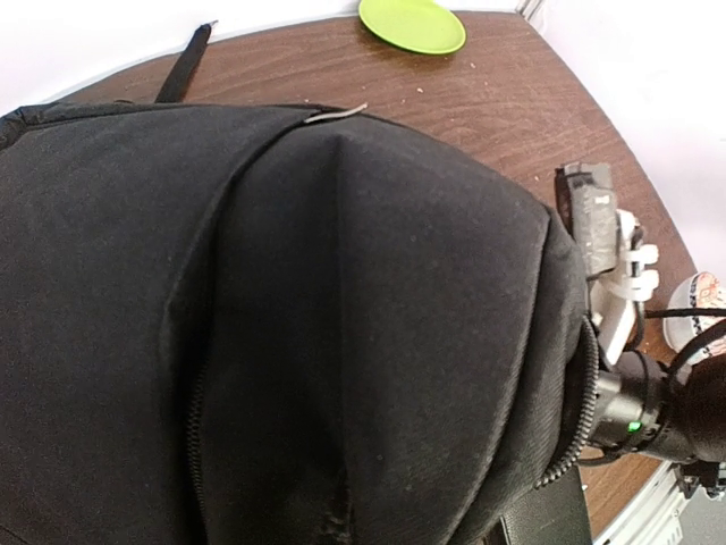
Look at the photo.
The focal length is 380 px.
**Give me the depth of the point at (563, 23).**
53.6 centimeters

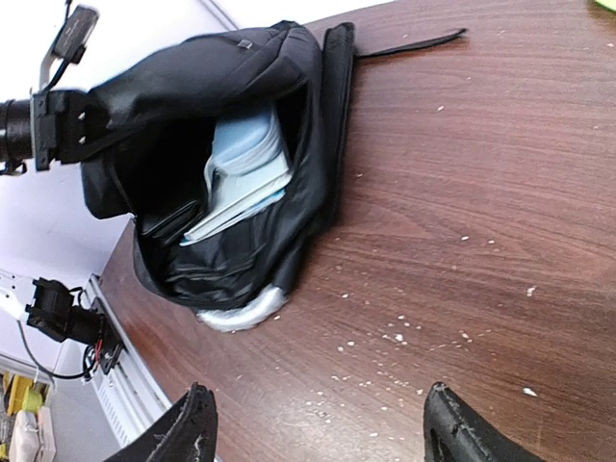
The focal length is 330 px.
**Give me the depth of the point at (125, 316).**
46.6 centimeters

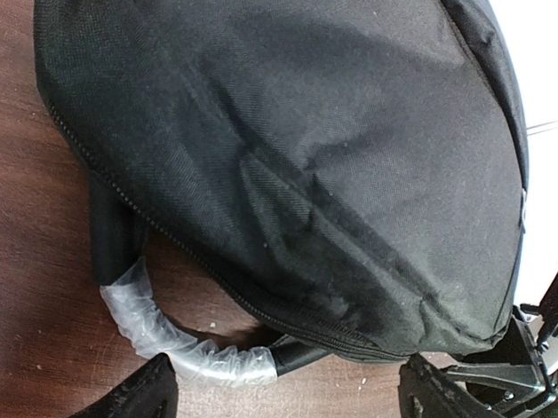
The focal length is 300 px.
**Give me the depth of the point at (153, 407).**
7.5 centimeters

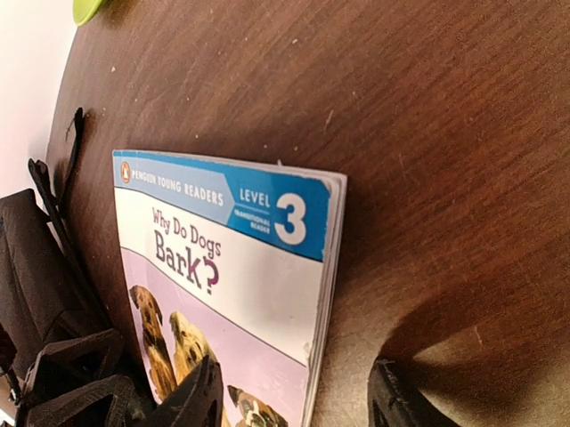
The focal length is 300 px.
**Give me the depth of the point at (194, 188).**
11.9 centimeters

